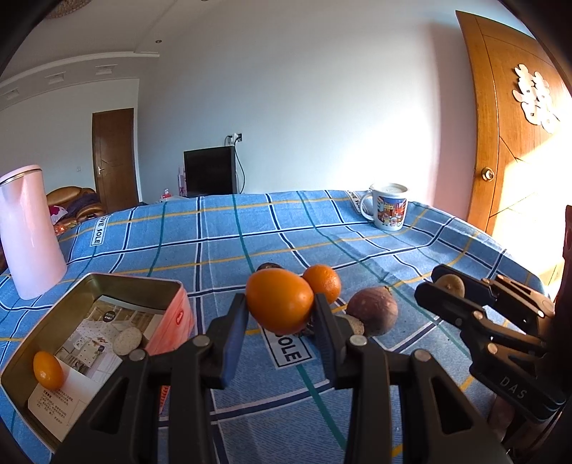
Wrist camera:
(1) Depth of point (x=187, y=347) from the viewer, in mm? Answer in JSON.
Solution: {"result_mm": 71}
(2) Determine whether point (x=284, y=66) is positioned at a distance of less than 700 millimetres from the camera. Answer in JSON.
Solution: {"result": false}
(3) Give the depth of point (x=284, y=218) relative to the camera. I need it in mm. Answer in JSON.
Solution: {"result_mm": 463}
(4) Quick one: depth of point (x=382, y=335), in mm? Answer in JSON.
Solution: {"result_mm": 189}
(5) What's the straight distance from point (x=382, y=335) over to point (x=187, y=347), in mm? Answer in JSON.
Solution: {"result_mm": 188}
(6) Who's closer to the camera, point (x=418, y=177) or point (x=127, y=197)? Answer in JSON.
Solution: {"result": "point (x=418, y=177)"}
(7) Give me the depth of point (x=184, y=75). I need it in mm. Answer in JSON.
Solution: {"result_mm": 1872}
